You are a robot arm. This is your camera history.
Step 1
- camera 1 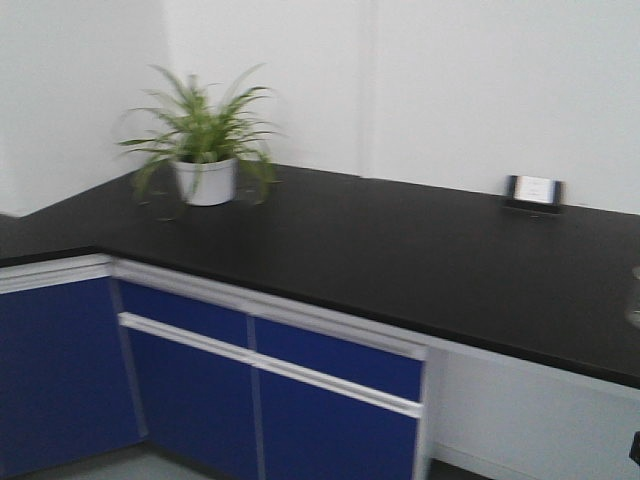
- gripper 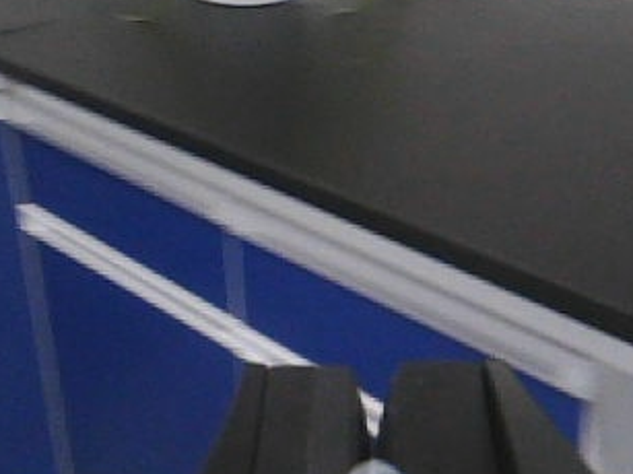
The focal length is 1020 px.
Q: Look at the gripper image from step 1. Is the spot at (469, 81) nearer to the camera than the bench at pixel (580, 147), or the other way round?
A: the bench at pixel (580, 147)
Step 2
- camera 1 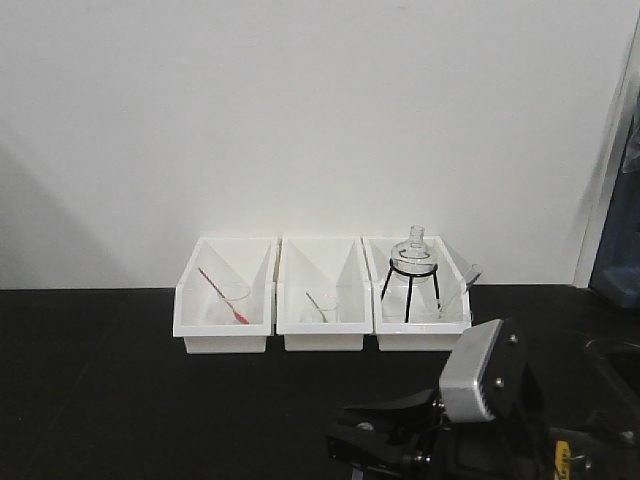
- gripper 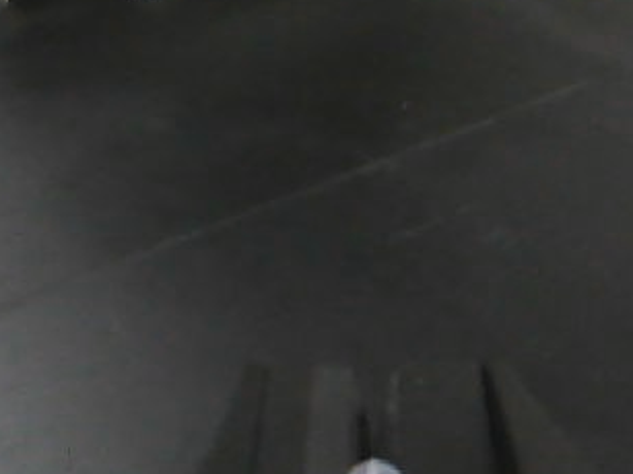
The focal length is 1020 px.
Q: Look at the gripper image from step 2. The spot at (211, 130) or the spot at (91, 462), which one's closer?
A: the spot at (91, 462)
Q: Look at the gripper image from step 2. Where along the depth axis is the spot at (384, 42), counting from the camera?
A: roughly 30.6 inches
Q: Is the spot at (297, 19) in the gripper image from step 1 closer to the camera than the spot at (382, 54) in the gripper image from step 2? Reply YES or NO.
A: NO
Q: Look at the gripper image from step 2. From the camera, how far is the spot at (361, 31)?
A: roughly 31.3 inches
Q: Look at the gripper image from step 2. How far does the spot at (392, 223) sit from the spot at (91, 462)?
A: roughly 8.5 inches
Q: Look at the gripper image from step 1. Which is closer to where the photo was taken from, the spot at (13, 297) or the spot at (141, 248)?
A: the spot at (141, 248)
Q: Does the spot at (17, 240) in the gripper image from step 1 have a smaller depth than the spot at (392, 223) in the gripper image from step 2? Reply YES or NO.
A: NO
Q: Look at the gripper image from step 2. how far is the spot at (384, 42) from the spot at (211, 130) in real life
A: roughly 6.8 inches
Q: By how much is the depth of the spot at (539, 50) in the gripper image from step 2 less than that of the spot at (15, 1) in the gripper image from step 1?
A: 20.9 inches
